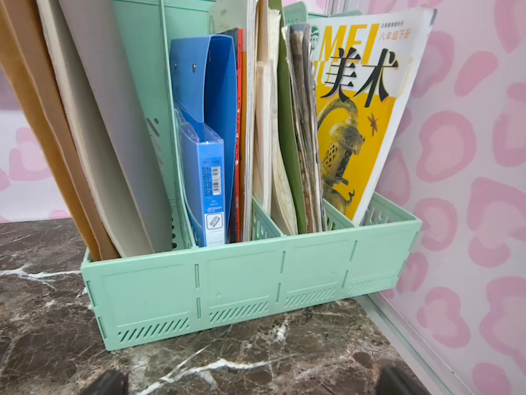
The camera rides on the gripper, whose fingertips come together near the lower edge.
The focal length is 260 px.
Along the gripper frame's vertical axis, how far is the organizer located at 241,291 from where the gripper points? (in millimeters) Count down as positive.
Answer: 68
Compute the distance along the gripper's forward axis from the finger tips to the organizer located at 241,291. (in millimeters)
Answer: 137
